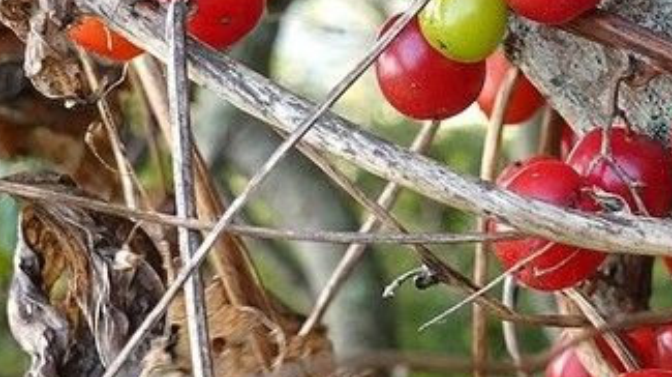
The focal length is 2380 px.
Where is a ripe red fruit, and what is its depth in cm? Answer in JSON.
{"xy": [536, 249], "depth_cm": 21.5}
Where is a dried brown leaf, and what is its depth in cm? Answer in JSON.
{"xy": [73, 324], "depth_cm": 23.0}
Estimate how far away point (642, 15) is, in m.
0.219
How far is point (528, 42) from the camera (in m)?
0.224
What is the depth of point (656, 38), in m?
0.217
